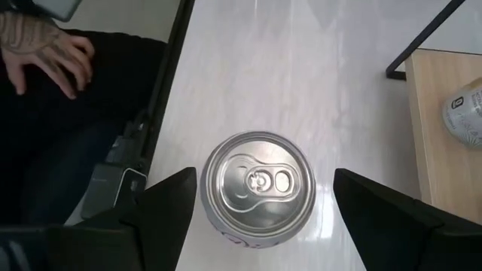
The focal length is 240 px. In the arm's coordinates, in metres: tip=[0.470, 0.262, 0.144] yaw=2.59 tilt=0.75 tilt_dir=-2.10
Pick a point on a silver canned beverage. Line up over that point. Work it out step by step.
Silver canned beverage: pixel (258, 189)
Going straight down, the gripper lands at: (266, 182)
Error right in the image ≈ -0.004 m
Error up in the image ≈ -0.003 m
Image right, in the arm's axes = (cos(yaw), sin(yaw)) = (cos(2.59), sin(2.59)) = (-0.852, 0.524)
Image up, in the arm's axes = (-sin(yaw), cos(yaw)) = (-0.524, -0.852)
Move = error right × image right + error up × image up = -0.004 × (-0.852, 0.524) + (-0.003) × (-0.524, -0.852) = (0.005, 0.000) m
Goal = tip + move = (0.470, 0.262) + (0.005, 0.000) = (0.475, 0.262) m
Length of the move = √(0.005² + 0.000²) = 0.005 m
Lined up already (within 0.02 m)? 0.005 < 0.02, so yes
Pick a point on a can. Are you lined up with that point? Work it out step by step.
Can: pixel (462, 105)
Going straight down, the gripper lands at: (266, 182)
Error right in the image ≈ 0.168 m
Error up in the image ≈ 0.075 m
Image right, in the arm's axes = (cos(yaw), sin(yaw)) = (cos(2.59), sin(2.59)) = (-0.852, 0.524)
Image up, in the arm's axes = (-sin(yaw), cos(yaw)) = (-0.524, -0.852)
Move = error right × image right + error up × image up = 0.168 × (-0.852, 0.524) + 0.075 × (-0.524, -0.852) = (-0.182, 0.024) m
Goal = tip + move = (0.470, 0.262) + (-0.182, 0.024) = (0.288, 0.286) m
Length of the move = √((-0.182)² + 0.024²) = 0.184 m
Lined up (within 0.02 m)? 0.184 ≥ 0.02, so no
